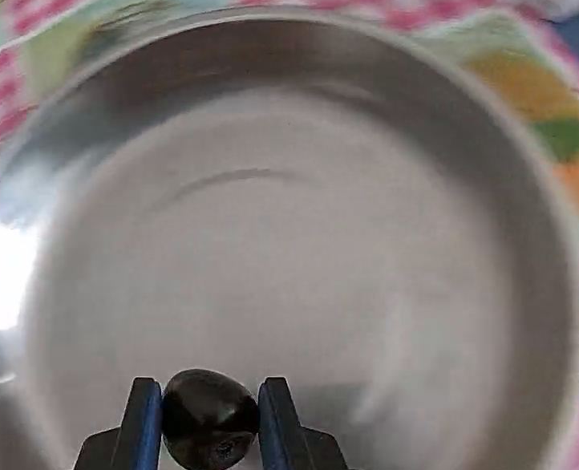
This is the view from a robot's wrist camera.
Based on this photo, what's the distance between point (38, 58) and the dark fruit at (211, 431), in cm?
23.1 cm
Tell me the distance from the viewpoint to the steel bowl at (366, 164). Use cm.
19.3 cm
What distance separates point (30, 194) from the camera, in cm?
18.6 cm
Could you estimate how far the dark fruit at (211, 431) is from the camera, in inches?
4.4 in
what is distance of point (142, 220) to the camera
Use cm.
19.5 cm
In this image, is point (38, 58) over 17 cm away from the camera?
yes
